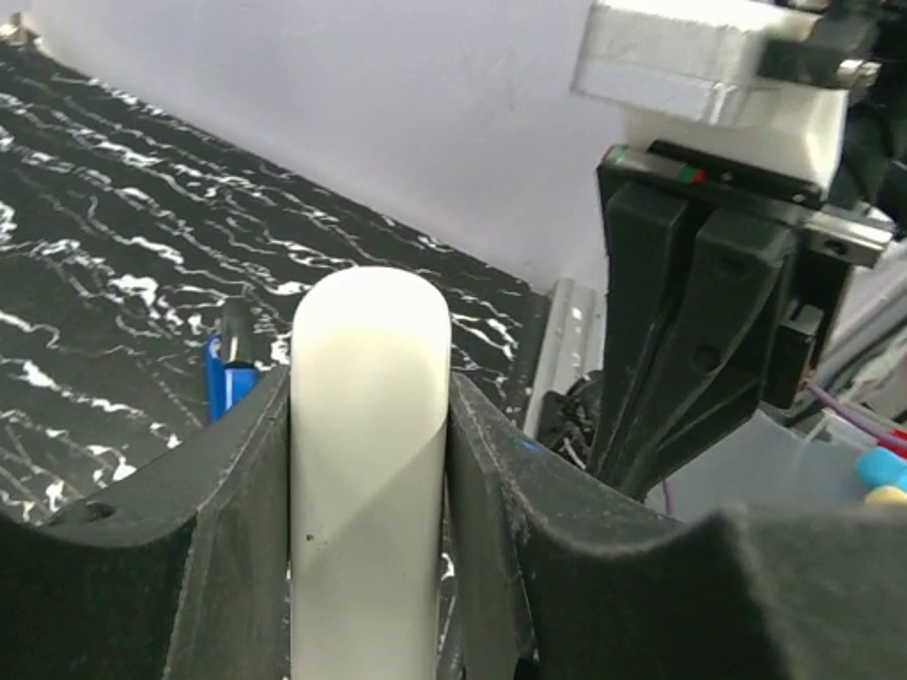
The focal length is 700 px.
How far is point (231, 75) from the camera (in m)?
0.804
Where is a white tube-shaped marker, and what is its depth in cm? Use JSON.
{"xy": [369, 385], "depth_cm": 11.8}
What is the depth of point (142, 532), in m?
0.064
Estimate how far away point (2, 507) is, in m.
0.455
